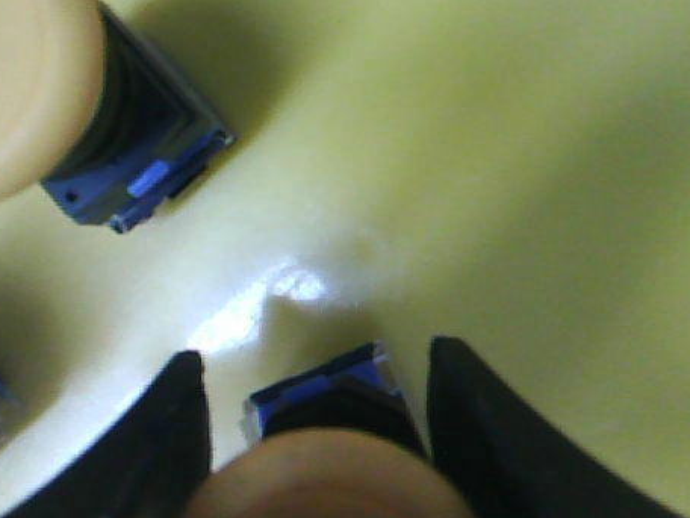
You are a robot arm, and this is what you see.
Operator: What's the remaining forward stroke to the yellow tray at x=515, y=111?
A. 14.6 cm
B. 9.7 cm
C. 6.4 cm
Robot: C.
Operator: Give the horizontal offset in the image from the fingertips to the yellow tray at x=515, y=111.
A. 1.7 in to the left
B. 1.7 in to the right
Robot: B.
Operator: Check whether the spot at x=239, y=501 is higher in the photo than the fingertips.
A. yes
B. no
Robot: B.
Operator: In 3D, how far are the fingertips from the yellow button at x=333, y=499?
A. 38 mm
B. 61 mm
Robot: A.
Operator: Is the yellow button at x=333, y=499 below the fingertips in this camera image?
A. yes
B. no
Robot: A.
